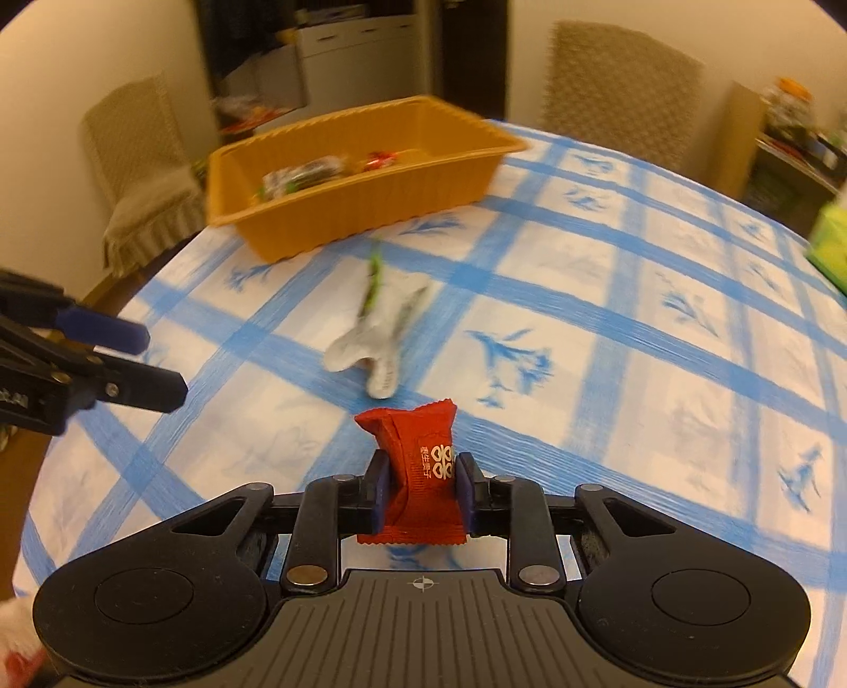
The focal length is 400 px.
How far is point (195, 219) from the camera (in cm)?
135.6
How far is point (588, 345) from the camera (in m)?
0.24
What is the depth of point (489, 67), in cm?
231.9
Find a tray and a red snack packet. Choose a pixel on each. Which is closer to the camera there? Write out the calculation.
Tray: pixel (371, 207), depth ≈ 30.1 cm
Red snack packet: pixel (421, 471), depth ≈ 13.5 cm
Compare the depths: 13.5 < 30.1
Closer to the camera: red snack packet
